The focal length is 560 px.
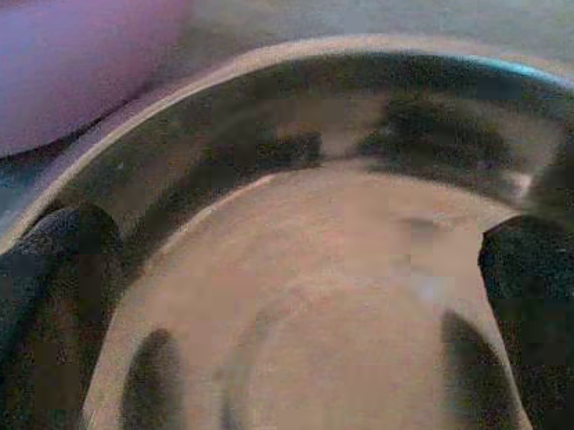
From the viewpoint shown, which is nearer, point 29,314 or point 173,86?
point 29,314

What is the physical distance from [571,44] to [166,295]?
156 mm

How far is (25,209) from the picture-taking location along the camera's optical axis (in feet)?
0.37

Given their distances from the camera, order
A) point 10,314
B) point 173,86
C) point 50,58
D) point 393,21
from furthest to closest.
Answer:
point 393,21 > point 173,86 > point 50,58 > point 10,314

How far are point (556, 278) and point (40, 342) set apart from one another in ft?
0.21

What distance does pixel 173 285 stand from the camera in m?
0.12

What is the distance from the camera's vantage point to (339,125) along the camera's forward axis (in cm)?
13.5

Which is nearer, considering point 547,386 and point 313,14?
point 547,386

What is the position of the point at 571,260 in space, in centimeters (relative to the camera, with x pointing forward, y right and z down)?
(7.7, 3.8, 0.6)

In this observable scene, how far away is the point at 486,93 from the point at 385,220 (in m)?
0.04

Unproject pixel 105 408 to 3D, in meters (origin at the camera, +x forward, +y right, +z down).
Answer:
(0.105, -0.035, 0.037)

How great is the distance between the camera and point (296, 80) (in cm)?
13.0

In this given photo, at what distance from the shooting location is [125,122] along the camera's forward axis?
119 millimetres

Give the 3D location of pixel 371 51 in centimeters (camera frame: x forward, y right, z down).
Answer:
(13.0, 1.9, -3.8)

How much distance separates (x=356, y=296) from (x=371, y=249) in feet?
0.04

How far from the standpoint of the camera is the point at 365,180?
0.14m

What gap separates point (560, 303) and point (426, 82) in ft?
0.23

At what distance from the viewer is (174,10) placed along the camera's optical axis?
12.4 cm

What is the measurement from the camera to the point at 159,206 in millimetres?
125

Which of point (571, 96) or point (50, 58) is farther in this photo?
point (571, 96)

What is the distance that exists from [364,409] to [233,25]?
13.8 cm

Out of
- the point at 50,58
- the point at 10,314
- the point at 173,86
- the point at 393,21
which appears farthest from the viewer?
the point at 393,21

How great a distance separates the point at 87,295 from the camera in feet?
0.26
